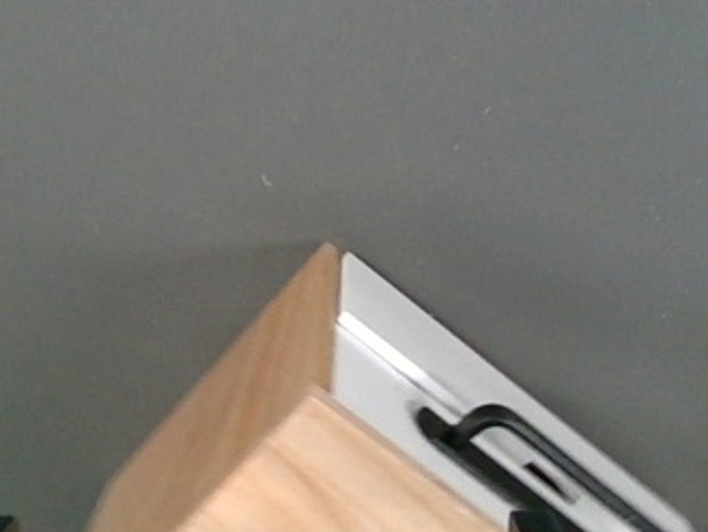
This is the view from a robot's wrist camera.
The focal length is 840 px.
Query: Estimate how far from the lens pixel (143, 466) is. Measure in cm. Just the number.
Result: 56.2
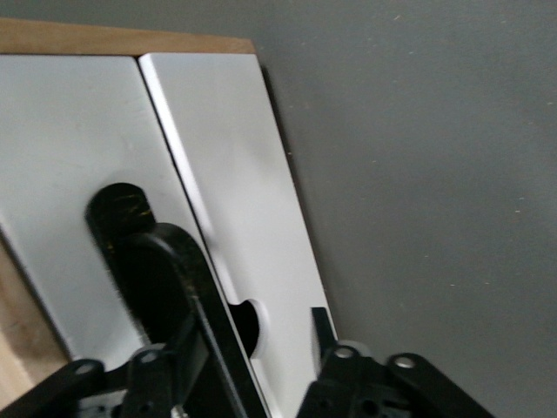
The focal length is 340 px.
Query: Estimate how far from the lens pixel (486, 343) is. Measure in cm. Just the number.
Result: 25.6
